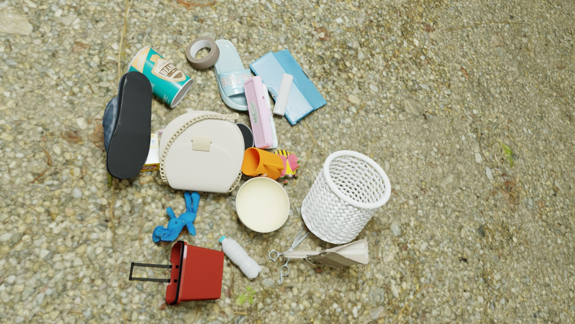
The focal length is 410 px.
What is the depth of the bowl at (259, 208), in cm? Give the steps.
Edges: (262, 176), (262, 233)
True span ≈ 15.4 cm
Span in pixels = 233 - 176 = 57 px
Depth = focal length · true span / span in pixels = 410 · 15.4 / 57 = 110.8 cm
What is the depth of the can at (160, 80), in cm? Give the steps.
Edges: (134, 56), (185, 95)
True span ≈ 17.6 cm
Span in pixels = √((185 - 134)² + (95 - 56)²) = 64 px
Depth = focal length · true span / span in pixels = 410 · 17.6 / 64 = 112.8 cm
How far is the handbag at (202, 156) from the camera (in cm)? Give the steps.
Edges: (159, 150), (244, 150)
True span ≈ 22.2 cm
Span in pixels = 244 - 159 = 85 px
Depth = focal length · true span / span in pixels = 410 · 22.2 / 85 = 107.1 cm
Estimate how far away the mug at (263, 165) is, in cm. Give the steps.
Edges: (243, 159), (285, 167)
True span ≈ 11.8 cm
Span in pixels = √((285 - 243)² + (167 - 159)²) = 43 px
Depth = focal length · true span / span in pixels = 410 · 11.8 / 43 = 112.5 cm
